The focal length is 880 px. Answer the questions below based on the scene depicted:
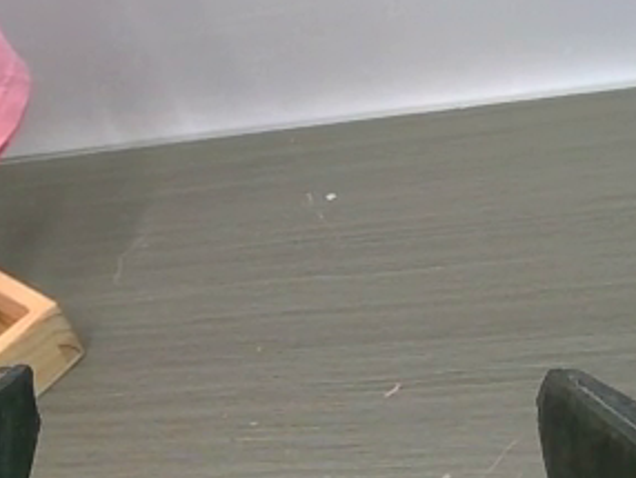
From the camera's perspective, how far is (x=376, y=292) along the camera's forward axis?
23.75 inches

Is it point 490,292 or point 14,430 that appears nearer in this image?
point 14,430

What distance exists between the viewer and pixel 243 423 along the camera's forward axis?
1.769ft

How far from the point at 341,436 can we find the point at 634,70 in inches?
16.94

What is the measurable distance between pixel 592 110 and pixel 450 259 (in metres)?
0.199

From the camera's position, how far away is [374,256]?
2.077 feet

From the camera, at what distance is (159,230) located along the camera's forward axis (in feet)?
2.343

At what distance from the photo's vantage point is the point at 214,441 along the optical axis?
533 mm

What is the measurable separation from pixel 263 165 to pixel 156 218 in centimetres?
10.2

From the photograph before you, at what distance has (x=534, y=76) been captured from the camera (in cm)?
76.4

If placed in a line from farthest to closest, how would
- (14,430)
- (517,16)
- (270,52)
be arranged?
(270,52), (517,16), (14,430)

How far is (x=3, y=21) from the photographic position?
79.4cm

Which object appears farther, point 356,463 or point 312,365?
point 312,365

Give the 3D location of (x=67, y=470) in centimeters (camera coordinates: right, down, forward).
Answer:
(-15.8, 14.6, 54.0)

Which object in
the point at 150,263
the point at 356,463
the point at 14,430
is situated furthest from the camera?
the point at 150,263

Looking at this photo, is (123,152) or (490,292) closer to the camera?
(490,292)

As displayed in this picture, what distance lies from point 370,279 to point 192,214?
18.2 cm

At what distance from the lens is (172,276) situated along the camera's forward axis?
664 mm

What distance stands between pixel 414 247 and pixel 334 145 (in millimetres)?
158

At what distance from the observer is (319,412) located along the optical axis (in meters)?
0.533

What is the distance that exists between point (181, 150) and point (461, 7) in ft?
0.905

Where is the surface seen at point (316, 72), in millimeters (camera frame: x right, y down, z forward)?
(-1, -148, 787)

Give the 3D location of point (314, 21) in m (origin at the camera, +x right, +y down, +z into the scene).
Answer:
(-0.003, -0.186, 0.758)
